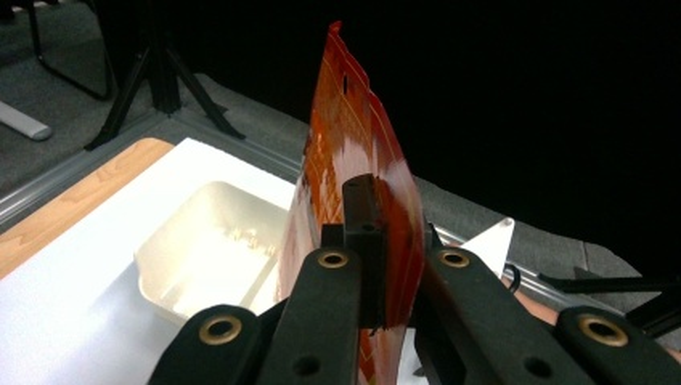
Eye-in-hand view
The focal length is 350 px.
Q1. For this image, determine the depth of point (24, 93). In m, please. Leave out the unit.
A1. 1.435

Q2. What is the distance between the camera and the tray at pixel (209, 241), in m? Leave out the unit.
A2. 0.438

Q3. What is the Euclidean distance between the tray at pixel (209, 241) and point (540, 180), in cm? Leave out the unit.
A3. 119.4

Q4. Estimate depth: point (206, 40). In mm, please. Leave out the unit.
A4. 1427

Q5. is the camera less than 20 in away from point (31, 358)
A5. Yes

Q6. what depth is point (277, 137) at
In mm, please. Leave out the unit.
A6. 1578

